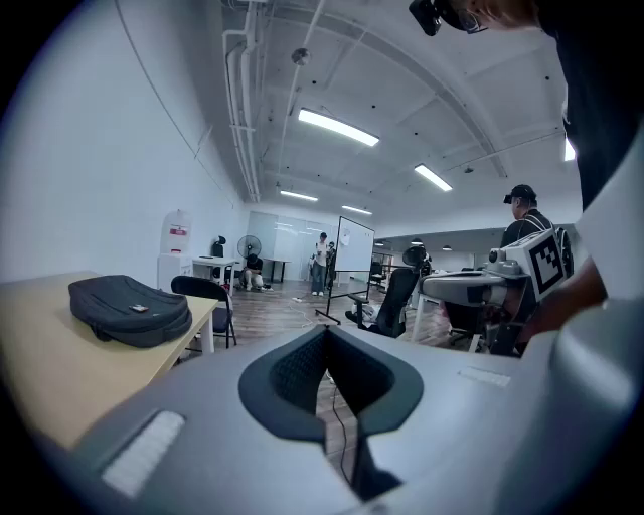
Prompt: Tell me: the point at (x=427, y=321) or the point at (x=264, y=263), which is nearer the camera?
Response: point at (x=427, y=321)

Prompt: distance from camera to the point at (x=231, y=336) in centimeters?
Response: 133

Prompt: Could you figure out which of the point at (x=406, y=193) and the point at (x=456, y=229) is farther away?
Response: point at (x=406, y=193)

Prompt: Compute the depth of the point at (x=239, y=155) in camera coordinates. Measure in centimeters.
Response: 217

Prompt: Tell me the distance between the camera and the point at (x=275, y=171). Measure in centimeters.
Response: 410

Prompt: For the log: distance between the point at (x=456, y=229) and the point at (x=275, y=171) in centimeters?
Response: 522

